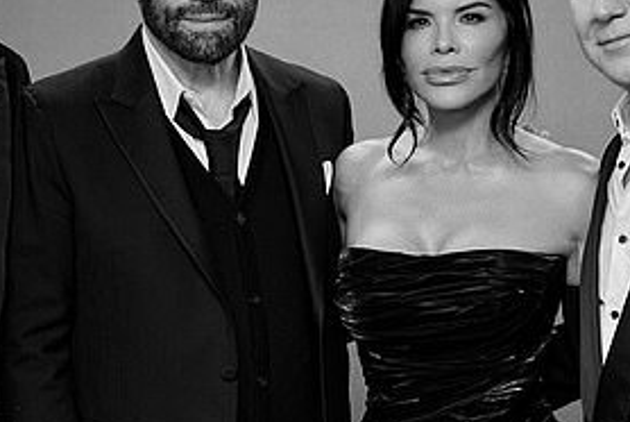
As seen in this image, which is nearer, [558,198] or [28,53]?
[558,198]

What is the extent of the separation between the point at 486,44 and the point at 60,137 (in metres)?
0.73

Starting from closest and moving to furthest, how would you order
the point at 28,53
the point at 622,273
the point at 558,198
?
the point at 622,273 < the point at 558,198 < the point at 28,53

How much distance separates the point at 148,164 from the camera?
1962 mm

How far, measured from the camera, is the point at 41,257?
1.95 meters

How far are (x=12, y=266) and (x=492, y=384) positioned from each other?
2.61 ft

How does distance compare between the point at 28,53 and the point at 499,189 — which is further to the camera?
the point at 28,53

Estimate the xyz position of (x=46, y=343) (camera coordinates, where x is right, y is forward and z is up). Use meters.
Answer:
(-0.41, 1.94, -0.20)

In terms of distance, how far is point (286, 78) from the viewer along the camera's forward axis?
2200mm

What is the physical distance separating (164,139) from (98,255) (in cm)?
21

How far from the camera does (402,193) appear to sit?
7.27ft

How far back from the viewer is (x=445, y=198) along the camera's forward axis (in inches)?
86.1

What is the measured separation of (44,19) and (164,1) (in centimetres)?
299

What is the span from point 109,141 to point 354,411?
10.1 feet

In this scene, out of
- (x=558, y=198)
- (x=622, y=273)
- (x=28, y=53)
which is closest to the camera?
(x=622, y=273)

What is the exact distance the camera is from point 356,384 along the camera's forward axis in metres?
4.91

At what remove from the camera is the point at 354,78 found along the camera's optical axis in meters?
4.95

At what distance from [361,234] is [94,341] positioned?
0.51 m

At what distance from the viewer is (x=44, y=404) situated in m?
1.93

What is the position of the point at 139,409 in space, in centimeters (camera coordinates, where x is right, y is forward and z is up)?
(-28, 198, -31)

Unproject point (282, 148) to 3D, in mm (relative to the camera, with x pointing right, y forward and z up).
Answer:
(-55, 2091, 104)

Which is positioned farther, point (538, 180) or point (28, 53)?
point (28, 53)

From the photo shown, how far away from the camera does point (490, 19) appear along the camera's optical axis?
214 centimetres
